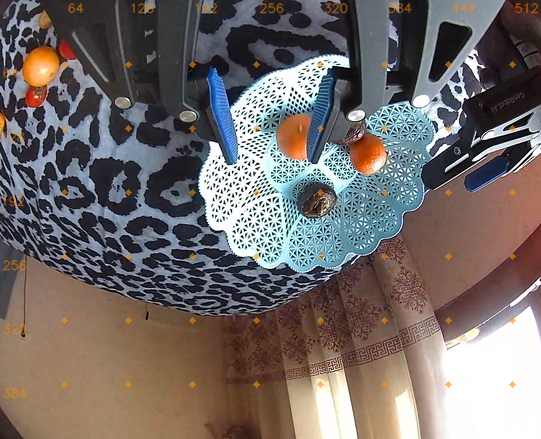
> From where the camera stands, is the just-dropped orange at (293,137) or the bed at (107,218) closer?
In the depth comparison of the just-dropped orange at (293,137) and the bed at (107,218), the closer one is the just-dropped orange.
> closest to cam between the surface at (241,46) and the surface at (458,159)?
When the surface at (241,46) and the surface at (458,159) are compared by distance to the camera, the closer is the surface at (458,159).
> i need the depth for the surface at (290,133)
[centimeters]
The camera sees the surface at (290,133) at a depth of 16.5 centimetres.
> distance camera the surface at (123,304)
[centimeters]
The surface at (123,304) appears at a camera distance of 119.4 centimetres.
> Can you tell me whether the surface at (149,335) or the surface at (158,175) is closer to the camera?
Measured from the camera, the closer of the surface at (149,335) and the surface at (158,175) is the surface at (158,175).
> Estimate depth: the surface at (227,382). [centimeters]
The scene depth at the surface at (227,382) is 121.4 centimetres.
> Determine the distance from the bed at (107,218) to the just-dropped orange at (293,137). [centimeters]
The distance of the bed at (107,218) from the just-dropped orange at (293,137) is about 23.6 centimetres.
